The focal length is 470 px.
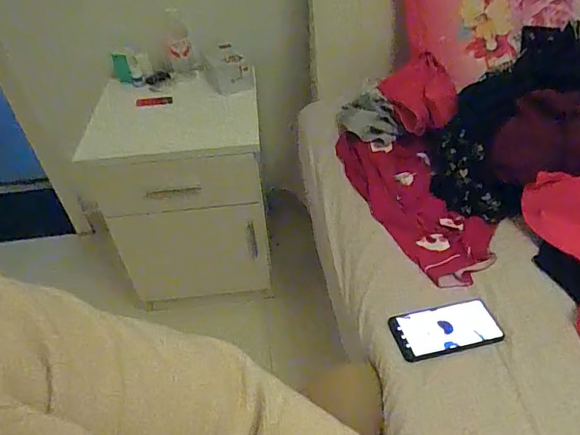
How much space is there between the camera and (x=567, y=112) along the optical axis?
31.87 inches

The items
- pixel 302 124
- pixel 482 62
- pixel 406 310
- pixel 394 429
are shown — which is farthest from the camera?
pixel 302 124

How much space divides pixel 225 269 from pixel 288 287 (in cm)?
17.9

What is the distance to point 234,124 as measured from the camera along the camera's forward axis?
1.164 metres

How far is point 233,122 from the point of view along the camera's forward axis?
116.1cm

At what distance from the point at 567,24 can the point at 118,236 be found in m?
1.095

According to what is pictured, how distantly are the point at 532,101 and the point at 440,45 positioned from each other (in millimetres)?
251

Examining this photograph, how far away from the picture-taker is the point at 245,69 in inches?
42.93

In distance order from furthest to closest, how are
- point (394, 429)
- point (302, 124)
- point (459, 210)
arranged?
point (302, 124)
point (459, 210)
point (394, 429)

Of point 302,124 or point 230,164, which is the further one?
point 302,124

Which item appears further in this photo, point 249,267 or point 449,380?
point 249,267

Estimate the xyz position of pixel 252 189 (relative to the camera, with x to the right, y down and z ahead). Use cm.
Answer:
(-8.6, -6.4, 108.9)

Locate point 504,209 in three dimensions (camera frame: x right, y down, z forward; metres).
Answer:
(0.391, -0.015, 0.847)

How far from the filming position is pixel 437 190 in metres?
0.890

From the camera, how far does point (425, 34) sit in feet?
3.345

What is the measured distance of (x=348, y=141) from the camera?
0.984m

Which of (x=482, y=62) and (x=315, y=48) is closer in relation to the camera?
(x=482, y=62)

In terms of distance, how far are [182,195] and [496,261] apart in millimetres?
666

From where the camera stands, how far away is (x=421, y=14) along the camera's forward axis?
100.9 cm

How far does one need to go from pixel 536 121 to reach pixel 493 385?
47.0cm

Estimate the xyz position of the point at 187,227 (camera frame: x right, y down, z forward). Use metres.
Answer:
(-0.245, 0.025, 1.134)

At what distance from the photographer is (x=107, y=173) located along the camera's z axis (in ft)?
3.402

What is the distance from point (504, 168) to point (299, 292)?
63.9 centimetres
